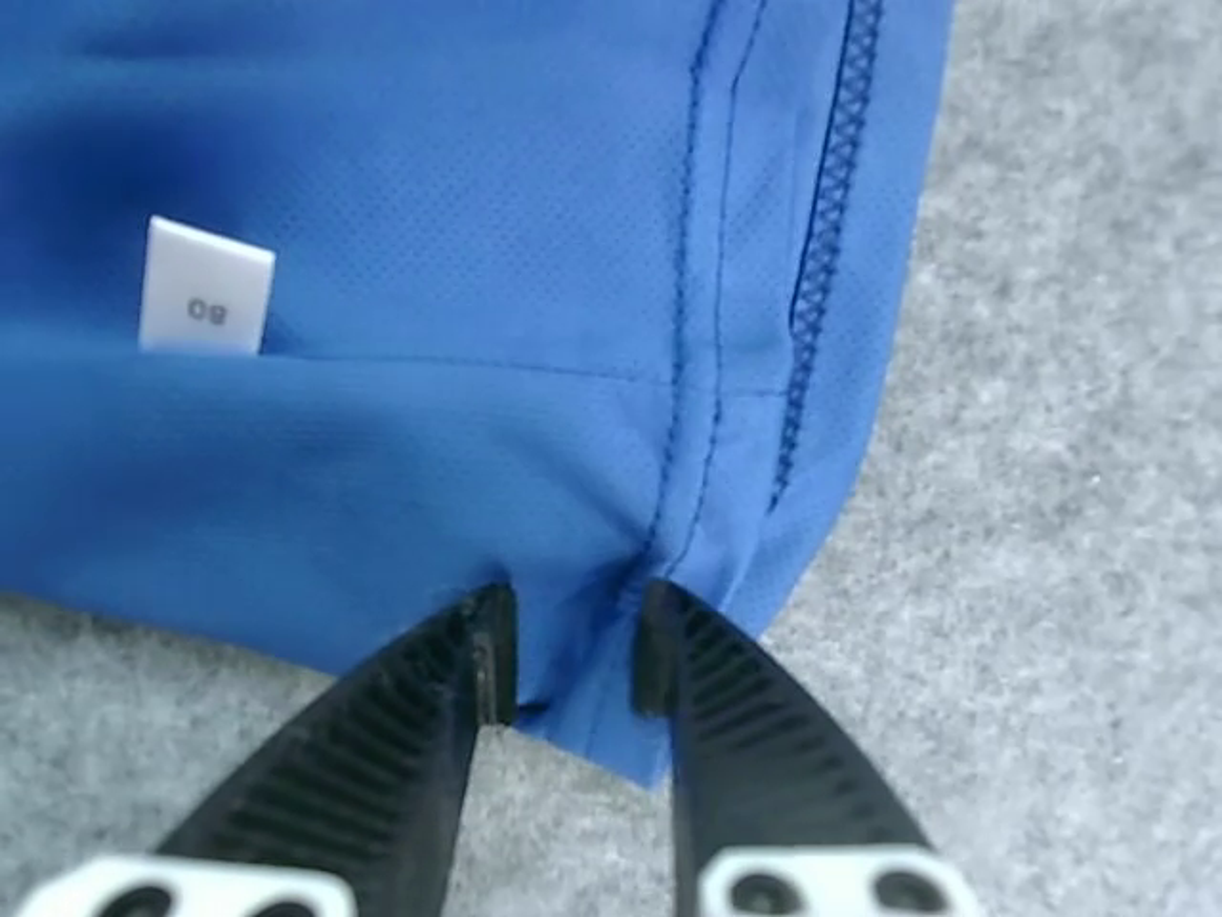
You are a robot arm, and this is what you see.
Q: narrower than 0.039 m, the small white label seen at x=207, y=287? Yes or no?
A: Yes.
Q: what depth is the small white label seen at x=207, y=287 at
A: Approx. 11.4 cm.
